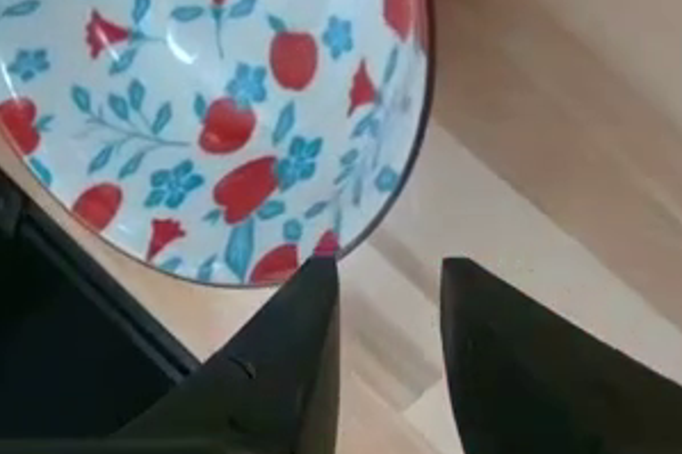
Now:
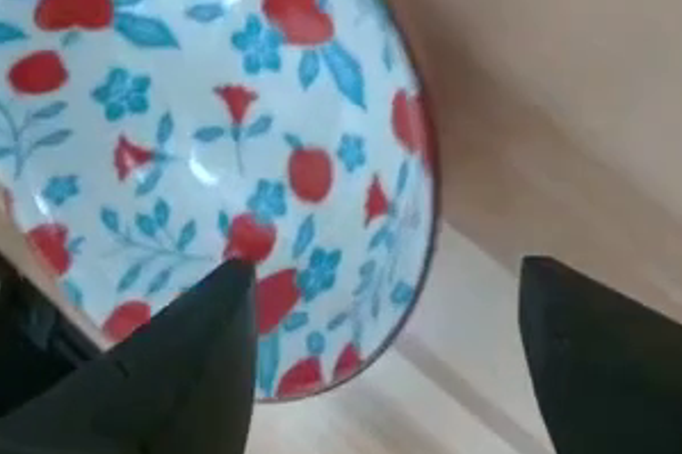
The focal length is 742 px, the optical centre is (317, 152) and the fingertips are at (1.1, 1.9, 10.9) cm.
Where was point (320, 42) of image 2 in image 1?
out of view
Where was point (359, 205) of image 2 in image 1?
[343, 92]
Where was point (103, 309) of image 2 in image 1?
[73, 190]
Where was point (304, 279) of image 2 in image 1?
[283, 167]
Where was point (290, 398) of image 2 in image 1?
[264, 284]
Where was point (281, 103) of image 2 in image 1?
out of view
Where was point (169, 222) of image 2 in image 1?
[144, 104]
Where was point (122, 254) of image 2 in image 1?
[93, 135]
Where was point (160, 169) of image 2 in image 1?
[136, 48]
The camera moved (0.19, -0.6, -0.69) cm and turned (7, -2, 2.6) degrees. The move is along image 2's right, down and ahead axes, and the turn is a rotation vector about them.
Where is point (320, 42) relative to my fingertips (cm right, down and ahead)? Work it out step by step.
In image 1: out of view, so can't triangulate
Estimated depth ≈ 18.2 cm
Right of the camera = (x - centre x) × depth / focal length = (320 - 317) × 18.2 / 742 = 0.1 cm
Down from the camera = (y - centre y) × depth / focal length = (42 - 152) × 18.2 / 742 = -2.7 cm
Offset = (right, down, depth) - fingertips = (0.1, -2.7, 18.2) - (1.1, 1.9, 10.9) = (-1.0, -4.6, 7.3) cm
Is that point where the fingertips would close? no
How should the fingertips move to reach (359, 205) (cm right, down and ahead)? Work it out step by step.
In image 1: (343, 92)
Lens distortion: small
Without the rotation = (343, 92) rotated by (-7, 2, -2.6) degrees = (368, 181)
Disparity in y = 181 - 205 = -24 px
Pixels from centre = 181 - 152 = 29 px
Depth = (focal length × move down - pixels from centre × move ahead) / disparity = (742 × (-0.6) - 29 × (-0.69)) / (-24) = (-445.2 - (-20.01)) / (-24) = -425.19 / (-24) = 17.7 cm
Right of the camera = (x - centre x) × depth / focal length = (359 - 317) × 17.7 / 742 = 1.0 cm
Down from the camera = (y - centre y) × depth / focal length = (205 - 152) × 17.7 / 742 = 1.3 cm
Offset = (right, down, depth) - fingertips = (1.0, 1.3, 17.7) - (1.1, 1.9, 10.9) = (-0.1, -0.6, 6.8) cm
Is that point where the fingertips would close? no
